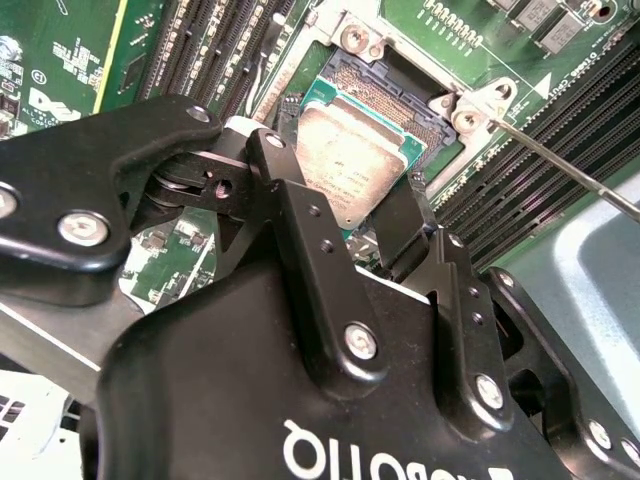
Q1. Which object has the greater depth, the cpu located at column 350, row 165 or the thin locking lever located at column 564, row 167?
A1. The cpu

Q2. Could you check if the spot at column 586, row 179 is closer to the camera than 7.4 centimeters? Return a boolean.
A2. False

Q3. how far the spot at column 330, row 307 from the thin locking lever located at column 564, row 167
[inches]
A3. 2.8 inches

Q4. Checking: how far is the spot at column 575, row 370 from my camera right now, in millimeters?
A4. 103 millimeters

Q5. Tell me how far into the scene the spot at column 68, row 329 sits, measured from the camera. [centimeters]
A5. 6.1 centimeters

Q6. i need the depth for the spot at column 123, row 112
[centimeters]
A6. 9.0 centimeters

